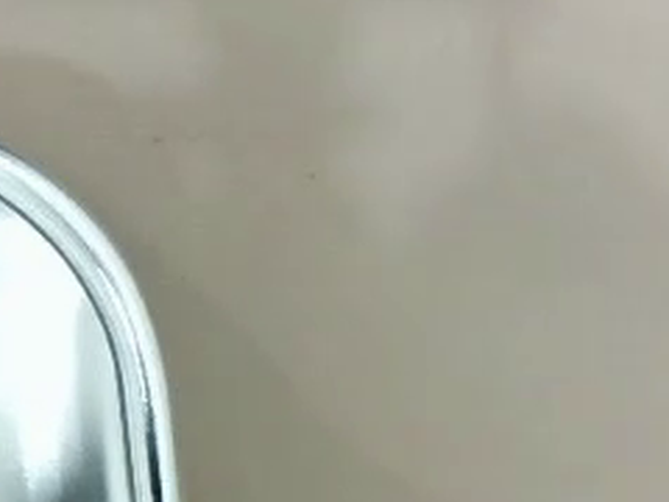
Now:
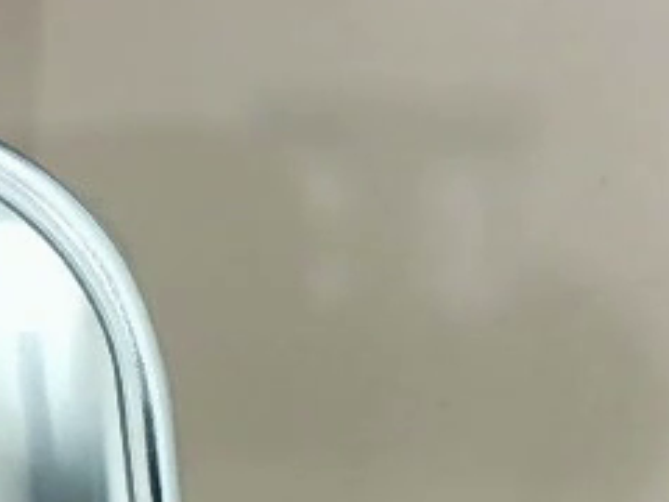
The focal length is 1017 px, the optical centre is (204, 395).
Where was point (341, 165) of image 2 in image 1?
[399, 231]
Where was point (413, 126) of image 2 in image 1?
[554, 176]
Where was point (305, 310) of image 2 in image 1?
[281, 496]
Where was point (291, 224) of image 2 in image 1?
[279, 333]
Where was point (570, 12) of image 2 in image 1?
out of view
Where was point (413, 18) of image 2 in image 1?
out of view
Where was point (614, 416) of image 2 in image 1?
out of view
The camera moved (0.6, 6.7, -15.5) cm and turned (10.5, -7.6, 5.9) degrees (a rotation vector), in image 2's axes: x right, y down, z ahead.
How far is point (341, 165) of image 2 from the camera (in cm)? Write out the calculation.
Same point in image 1: (399, 231)
Lens distortion: small
With the camera's turn undone = (399, 231) rotated by (-10.5, 7.6, -5.9) degrees = (531, 390)
Parallax in y = 390 - 165 = 225 px
Pixels from centre = 390 - 395 = -5 px
Depth = (focal length * move down - pixels from centre * move ahead) / parallax = (1017 * 6.7 - (-5) * (-15.5)) / 225 = (6813.9 - 77.5) / 225 = 6736.4 / 225 = 29.9 cm
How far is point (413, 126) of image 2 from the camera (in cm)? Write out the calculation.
Same point in image 1: (554, 176)
Lens distortion: too large to triangulate
Depth ≈ 29.3 cm
